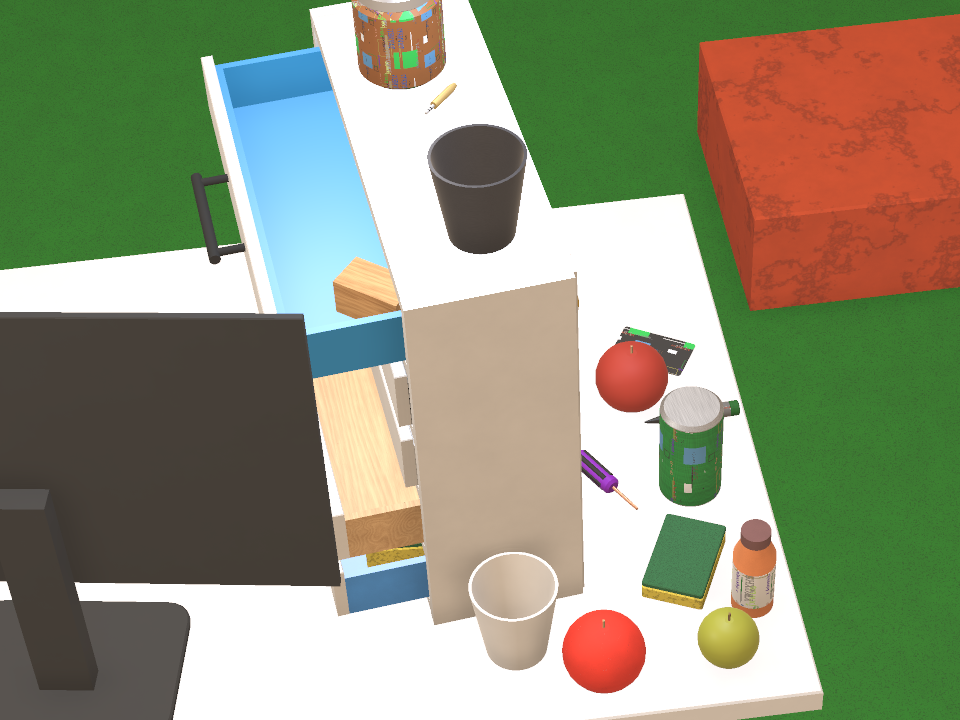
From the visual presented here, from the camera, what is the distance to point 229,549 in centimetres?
210.8

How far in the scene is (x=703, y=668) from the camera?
2.228 m

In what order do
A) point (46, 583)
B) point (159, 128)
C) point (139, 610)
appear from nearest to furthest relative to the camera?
point (46, 583)
point (139, 610)
point (159, 128)

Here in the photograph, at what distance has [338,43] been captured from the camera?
2.261 metres

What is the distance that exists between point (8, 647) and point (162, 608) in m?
0.159

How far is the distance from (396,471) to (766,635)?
1.340 feet

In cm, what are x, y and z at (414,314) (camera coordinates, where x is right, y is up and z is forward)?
(-5.8, 4.0, 198.2)

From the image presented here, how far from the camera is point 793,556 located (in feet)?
11.061

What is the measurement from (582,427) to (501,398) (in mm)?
404

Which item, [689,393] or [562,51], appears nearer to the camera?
[689,393]

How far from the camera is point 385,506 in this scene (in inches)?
86.35

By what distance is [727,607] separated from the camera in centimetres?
222.1

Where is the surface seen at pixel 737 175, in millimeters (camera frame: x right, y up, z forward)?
(426, 305, 3720)

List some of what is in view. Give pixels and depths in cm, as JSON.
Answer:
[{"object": "bottle", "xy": [754, 569], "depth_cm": 221.7}, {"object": "sponge", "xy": [684, 561], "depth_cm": 229.6}]

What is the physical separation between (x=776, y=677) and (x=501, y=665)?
27.2cm

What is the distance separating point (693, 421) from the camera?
2.301 m

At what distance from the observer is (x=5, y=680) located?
88.45 inches

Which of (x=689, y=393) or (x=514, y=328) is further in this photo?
(x=689, y=393)
